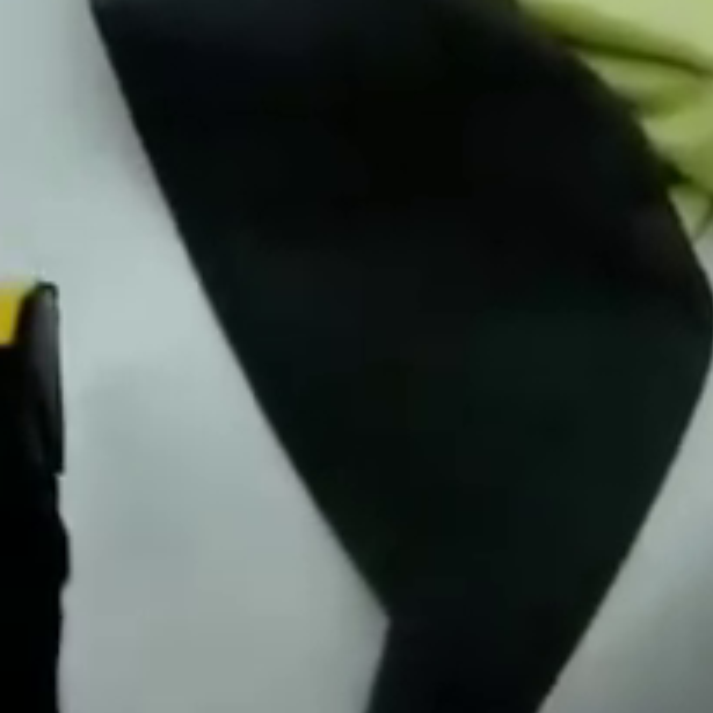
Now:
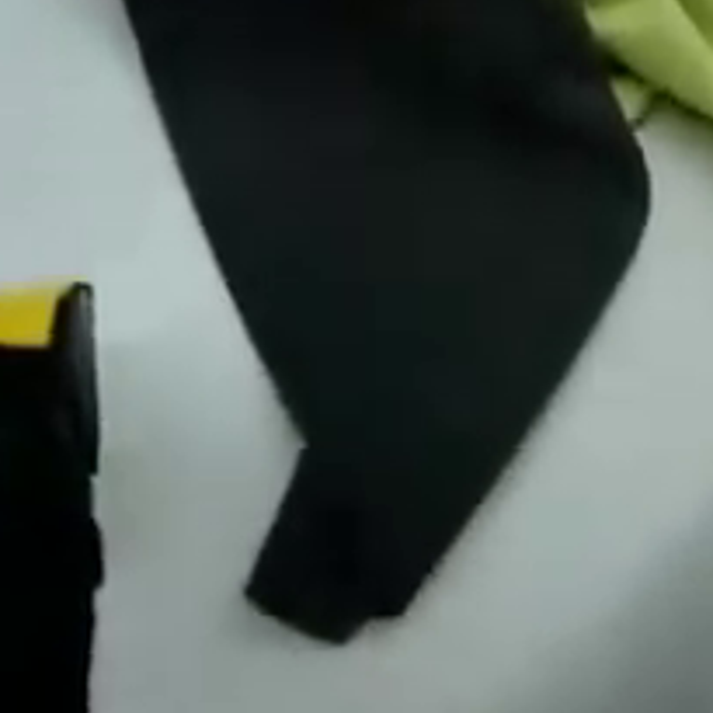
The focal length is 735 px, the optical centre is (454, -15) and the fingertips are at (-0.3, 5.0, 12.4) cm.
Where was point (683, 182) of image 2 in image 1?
out of view
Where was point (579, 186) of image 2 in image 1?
[642, 317]
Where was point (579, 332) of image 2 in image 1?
[650, 488]
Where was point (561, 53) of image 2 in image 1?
[612, 155]
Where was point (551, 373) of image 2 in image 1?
[626, 537]
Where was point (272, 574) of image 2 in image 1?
out of view
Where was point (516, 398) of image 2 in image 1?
[595, 566]
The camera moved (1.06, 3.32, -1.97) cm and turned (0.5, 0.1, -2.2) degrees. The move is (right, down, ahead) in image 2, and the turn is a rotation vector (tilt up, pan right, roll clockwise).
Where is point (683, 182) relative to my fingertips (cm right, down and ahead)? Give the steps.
Match in image 1: out of view, so can't triangulate
Depth by eye ≈ 19.7 cm
Right of the camera ≈ 6.5 cm
Down from the camera ≈ 5.6 cm
Offset = (right, down, depth) - fingertips = (6.5, 5.6, 19.7) - (-0.3, 5.0, 12.4) = (6.8, 0.6, 7.3) cm
Is that point where the fingertips would close? no
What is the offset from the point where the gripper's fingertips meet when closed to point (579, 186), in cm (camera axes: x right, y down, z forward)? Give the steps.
Match in image 1: (642, 317)
Lens distortion: too large to triangulate
Depth by eye ≈ 17.7 cm
Right of the camera ≈ 3.1 cm
Down from the camera ≈ 5.0 cm
Offset = (right, down, depth) - fingertips = (3.1, 5.0, 17.7) - (-0.3, 5.0, 12.4) = (3.4, 0.0, 5.3) cm
Is that point where the fingertips would close? no
